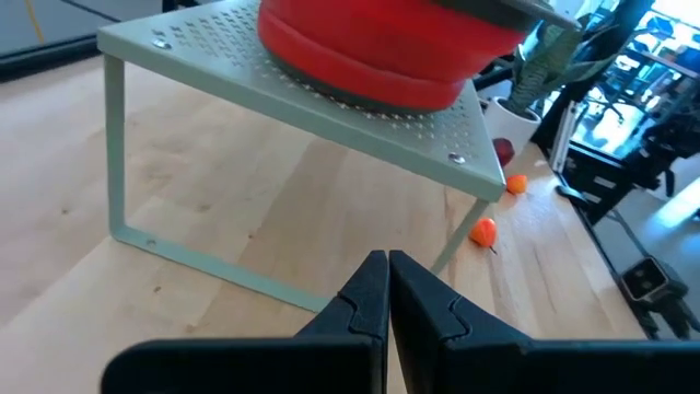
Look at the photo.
Work out whether pixel (278, 66) or pixel (212, 361) is the more distant one.
=> pixel (278, 66)
Work out whether pixel (22, 130) or pixel (356, 65) is the more distant one.
=> pixel (22, 130)
Work out whether pixel (587, 26) or pixel (348, 165) is the more distant one.
=> pixel (587, 26)
